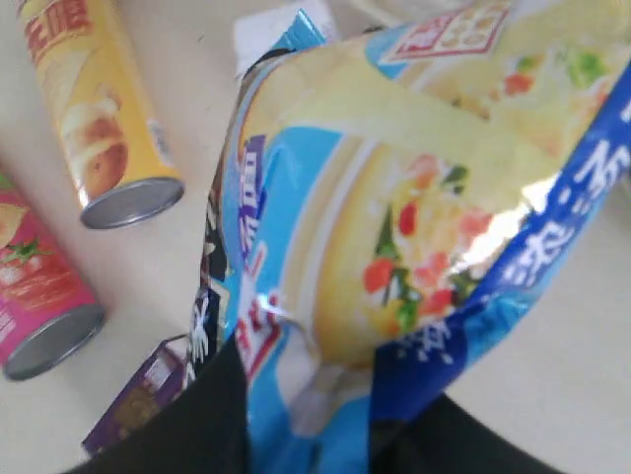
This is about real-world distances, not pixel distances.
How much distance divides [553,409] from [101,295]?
0.314m

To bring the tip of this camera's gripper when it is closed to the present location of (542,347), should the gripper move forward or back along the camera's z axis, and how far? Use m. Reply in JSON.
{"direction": "forward", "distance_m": 0.165}

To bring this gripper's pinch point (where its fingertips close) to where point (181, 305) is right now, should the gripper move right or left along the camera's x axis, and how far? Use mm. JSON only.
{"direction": "left", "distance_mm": 94}

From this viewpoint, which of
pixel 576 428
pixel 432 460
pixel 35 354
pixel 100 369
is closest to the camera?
pixel 432 460

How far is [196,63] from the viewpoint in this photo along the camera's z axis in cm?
36.8

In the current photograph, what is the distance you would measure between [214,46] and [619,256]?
0.990 ft

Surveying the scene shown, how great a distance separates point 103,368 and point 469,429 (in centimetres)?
35.1

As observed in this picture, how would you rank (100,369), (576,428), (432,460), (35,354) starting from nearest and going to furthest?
(432,460), (576,428), (35,354), (100,369)

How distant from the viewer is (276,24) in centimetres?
23.4

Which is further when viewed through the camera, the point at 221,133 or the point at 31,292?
the point at 221,133

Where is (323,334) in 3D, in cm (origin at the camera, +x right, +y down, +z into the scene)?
(0.1, 1.7, 6.9)

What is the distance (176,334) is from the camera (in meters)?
0.346

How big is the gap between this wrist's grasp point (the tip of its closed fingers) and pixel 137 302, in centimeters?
27.3

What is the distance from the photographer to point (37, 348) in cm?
31.1

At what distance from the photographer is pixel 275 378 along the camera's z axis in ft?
0.228

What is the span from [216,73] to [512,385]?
0.946 feet

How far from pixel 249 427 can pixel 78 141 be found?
0.284 m

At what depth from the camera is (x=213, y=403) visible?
0.219 feet

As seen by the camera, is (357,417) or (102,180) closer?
(357,417)

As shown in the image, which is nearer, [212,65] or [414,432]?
[414,432]

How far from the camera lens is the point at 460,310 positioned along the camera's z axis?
2.44 inches

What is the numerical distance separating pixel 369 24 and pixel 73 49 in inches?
7.58

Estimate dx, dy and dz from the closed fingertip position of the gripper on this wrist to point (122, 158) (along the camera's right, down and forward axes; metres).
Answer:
(-0.117, -0.067, 0.179)

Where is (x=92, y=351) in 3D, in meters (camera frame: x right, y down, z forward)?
(-0.164, 0.100, 0.363)

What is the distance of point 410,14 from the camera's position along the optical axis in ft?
1.070

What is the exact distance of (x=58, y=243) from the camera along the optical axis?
1.256 ft

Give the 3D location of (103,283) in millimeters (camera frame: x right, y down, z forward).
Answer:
(-159, 51, 369)
